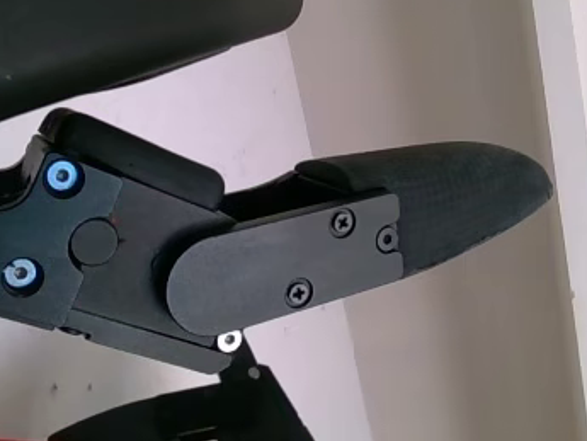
Tell me the distance between point x=370, y=343 and point x=558, y=435. Measure in centimetres. Digits only.
Answer:
18.2
which is nearer, point x=494, y=79 or point x=36, y=378
Answer:
point x=36, y=378
Compute the depth of point x=147, y=387 in camera coordinates. Measure in centimetres. Digits only.
Answer:
29.1
Tell me the distance from the camera to point x=461, y=312. Measure in centimetres. Digits only.
Answer:
59.5
What is the distance between the camera and point x=558, y=435 (centimetres)? Digits only.
Answer:
62.0
what depth is point x=370, y=343 at
Measure in centimetres. Digits only.
Answer:
62.5
